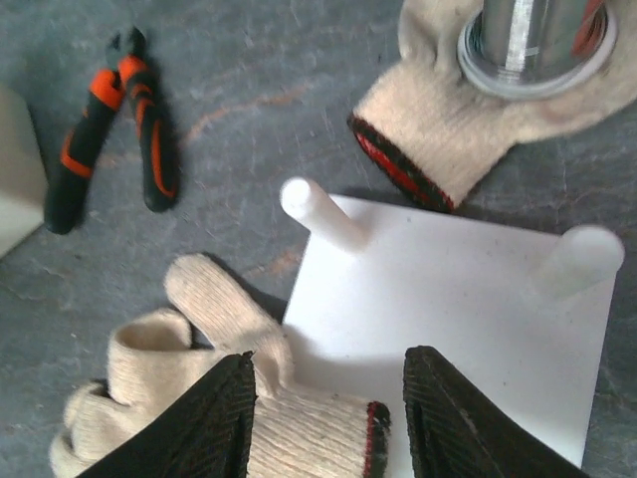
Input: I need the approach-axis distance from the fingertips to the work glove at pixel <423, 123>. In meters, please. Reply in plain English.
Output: Around 0.109 m to go.
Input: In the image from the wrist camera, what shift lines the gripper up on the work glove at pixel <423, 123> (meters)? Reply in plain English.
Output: 0.046 m right and 0.040 m up.
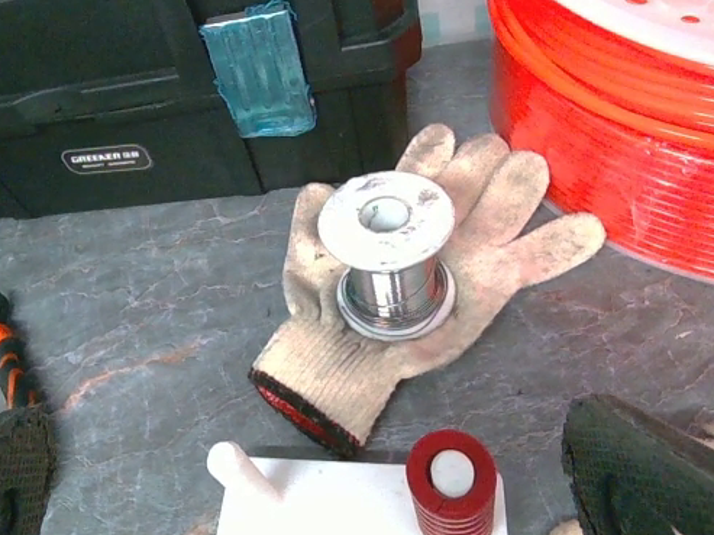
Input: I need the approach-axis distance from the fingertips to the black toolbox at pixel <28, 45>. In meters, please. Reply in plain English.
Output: Around 0.241 m to go.
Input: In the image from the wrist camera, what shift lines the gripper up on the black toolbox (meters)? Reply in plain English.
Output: 0.145 m left and 0.029 m up.
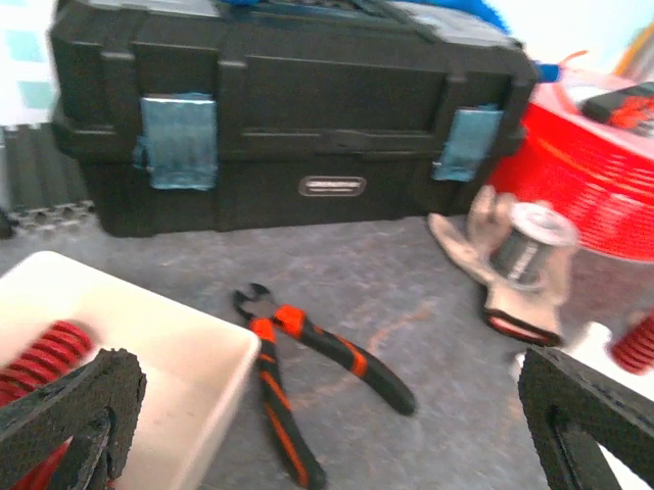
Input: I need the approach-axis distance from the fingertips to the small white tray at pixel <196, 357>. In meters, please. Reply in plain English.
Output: Around 0.118 m to go.
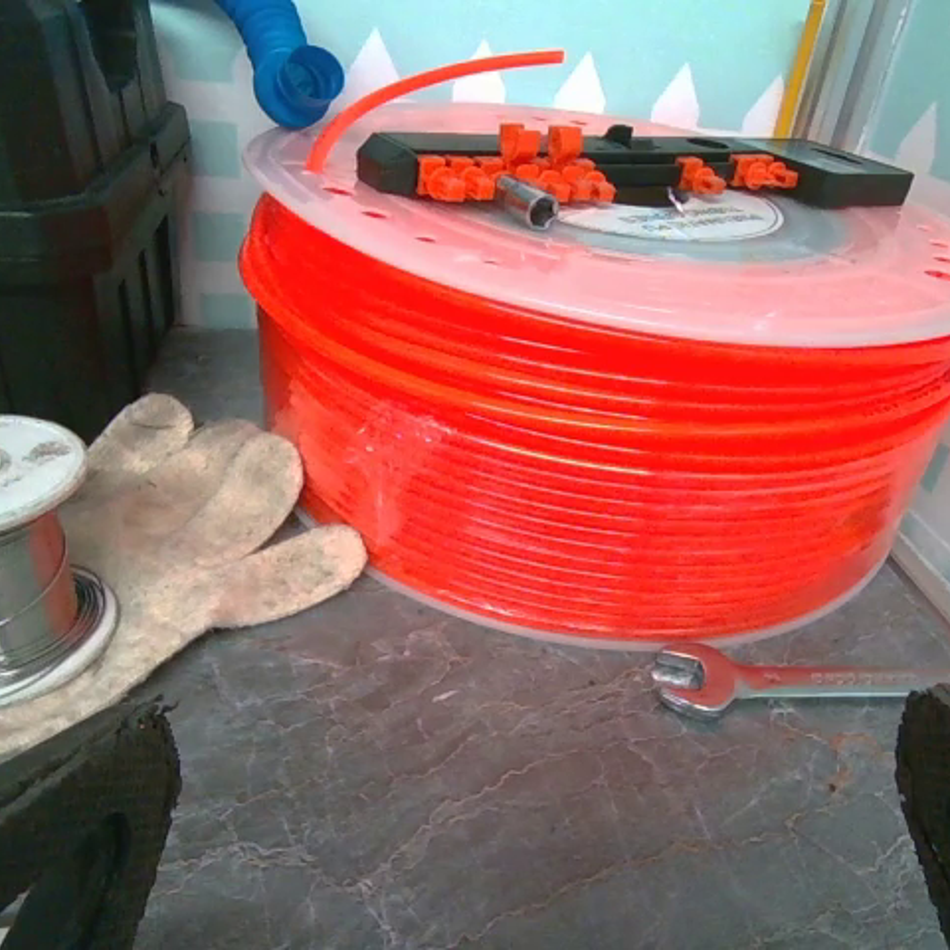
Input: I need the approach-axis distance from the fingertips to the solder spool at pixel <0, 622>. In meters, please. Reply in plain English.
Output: Around 0.095 m to go.
